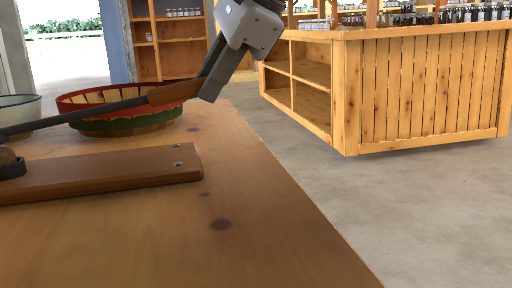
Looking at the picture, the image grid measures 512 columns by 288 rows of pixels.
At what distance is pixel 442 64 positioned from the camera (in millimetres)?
2494

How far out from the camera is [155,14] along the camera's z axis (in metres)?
6.441

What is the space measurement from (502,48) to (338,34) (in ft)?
3.637

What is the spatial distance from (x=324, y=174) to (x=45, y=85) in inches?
264.39

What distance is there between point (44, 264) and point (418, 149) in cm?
271.2

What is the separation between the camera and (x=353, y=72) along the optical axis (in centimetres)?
236.5

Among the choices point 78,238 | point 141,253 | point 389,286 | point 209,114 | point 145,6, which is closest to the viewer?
point 141,253

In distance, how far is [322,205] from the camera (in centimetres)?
200.5

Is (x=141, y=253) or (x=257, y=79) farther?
(x=257, y=79)

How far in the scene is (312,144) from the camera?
9.794ft

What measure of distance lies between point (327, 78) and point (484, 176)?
1.320m

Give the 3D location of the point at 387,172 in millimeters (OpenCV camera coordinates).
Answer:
(767, 166, 2372)

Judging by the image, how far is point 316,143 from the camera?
3.003 m

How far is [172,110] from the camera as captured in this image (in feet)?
2.503

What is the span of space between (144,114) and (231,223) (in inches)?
15.32

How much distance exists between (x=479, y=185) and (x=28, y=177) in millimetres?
2184

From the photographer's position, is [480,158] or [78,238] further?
[480,158]

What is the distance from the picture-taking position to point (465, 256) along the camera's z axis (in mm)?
1521

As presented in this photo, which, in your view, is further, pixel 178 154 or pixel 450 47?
pixel 450 47

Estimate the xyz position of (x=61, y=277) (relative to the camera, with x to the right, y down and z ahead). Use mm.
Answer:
(-154, 106, 322)

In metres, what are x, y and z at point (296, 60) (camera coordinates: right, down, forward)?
(0.461, -0.950, 4.627)

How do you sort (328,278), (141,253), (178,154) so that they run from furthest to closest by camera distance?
(178,154) → (141,253) → (328,278)

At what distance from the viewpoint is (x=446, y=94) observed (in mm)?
2556
